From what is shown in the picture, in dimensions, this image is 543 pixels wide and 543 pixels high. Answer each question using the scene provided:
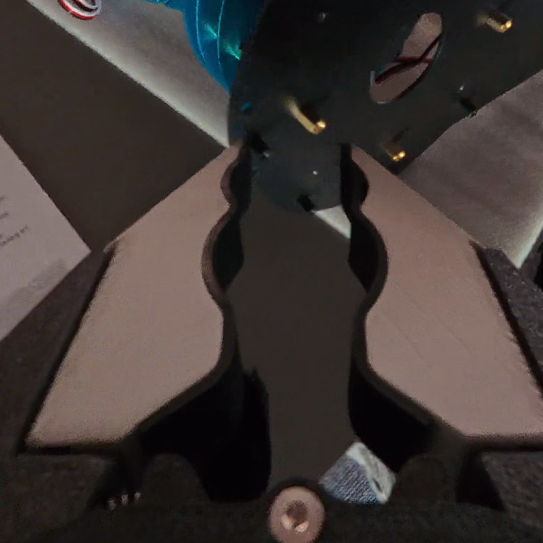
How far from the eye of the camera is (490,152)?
25.6 cm

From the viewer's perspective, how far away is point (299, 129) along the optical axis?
0.174m

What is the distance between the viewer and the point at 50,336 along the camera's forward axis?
3.19 inches

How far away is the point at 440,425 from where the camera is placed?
0.221ft

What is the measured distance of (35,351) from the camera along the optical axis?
0.079 m
